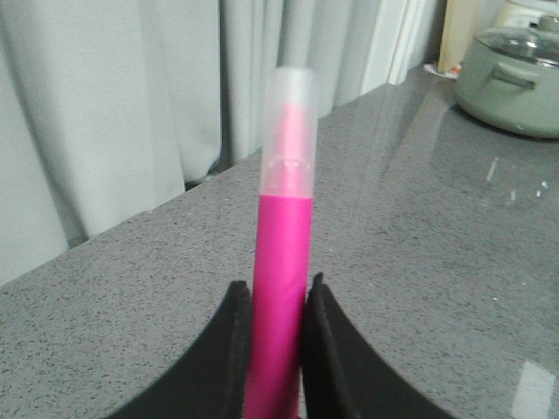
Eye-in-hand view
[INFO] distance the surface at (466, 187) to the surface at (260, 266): 23.1 in
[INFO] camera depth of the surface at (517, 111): 29.8 in
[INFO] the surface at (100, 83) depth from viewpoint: 14.7 in
